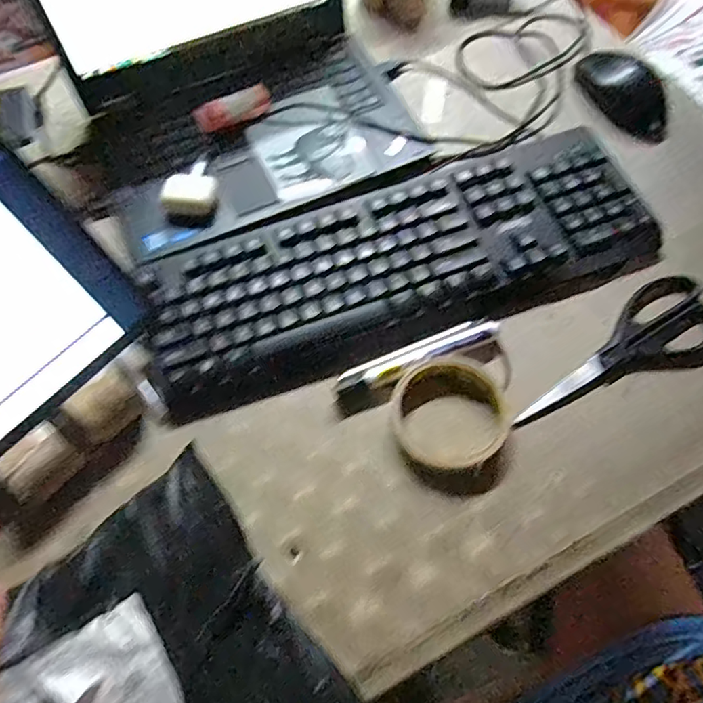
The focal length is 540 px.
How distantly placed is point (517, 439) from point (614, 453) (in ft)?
0.233

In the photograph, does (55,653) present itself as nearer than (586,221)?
Yes

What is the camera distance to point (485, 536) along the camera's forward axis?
37.6 centimetres

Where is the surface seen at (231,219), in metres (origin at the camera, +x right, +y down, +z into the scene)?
(-0.114, -0.124, 0.511)

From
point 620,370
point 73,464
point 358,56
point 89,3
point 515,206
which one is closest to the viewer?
point 73,464

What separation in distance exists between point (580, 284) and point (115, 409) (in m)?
0.390

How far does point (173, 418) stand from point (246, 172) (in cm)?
26.1

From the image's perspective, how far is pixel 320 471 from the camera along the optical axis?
1.300ft

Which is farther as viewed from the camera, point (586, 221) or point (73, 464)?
point (586, 221)

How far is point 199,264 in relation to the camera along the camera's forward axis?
458mm

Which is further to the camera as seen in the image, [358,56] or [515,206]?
[358,56]

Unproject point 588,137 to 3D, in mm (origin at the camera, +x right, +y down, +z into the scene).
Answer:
(223, -200, 527)

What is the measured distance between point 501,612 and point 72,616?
271 mm

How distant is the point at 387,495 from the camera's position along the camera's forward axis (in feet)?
1.277

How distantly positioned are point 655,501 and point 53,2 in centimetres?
66.9

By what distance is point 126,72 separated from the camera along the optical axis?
1.880 ft

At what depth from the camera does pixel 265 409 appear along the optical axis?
42.0 centimetres

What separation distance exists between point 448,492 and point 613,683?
0.291m

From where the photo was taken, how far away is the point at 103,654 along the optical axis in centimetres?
30.7

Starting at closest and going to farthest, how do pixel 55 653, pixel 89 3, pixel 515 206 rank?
pixel 55 653, pixel 515 206, pixel 89 3

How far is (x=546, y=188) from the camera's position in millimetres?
495

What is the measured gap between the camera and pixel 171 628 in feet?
1.027

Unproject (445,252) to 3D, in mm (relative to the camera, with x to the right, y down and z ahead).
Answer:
(79, -82, 461)
